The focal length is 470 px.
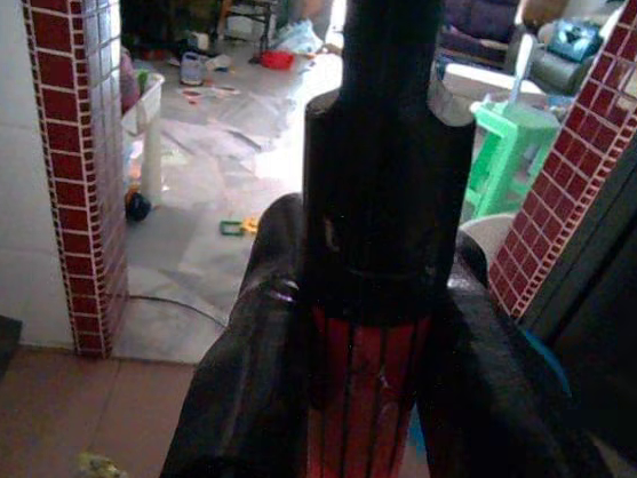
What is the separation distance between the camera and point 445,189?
6.0 centimetres

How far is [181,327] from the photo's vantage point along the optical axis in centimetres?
106.7

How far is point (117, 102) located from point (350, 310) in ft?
2.901

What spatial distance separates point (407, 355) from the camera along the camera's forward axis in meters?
0.072

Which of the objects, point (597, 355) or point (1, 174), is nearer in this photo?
point (1, 174)

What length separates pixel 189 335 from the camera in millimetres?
1054

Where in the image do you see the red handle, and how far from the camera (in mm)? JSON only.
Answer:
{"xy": [365, 429], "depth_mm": 81}

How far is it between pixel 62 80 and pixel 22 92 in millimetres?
68

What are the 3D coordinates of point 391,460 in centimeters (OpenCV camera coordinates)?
(1.4, 4.3, 9.0)

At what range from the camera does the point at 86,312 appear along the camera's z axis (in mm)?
899

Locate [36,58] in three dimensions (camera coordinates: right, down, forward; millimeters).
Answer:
(-388, -248, 648)

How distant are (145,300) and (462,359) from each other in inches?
44.92

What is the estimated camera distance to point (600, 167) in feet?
2.794

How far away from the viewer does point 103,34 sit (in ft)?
2.356

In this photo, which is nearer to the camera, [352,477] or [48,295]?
[352,477]

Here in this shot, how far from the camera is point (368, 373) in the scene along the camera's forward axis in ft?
0.238

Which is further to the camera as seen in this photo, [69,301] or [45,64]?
[69,301]

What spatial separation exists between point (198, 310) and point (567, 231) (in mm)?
831
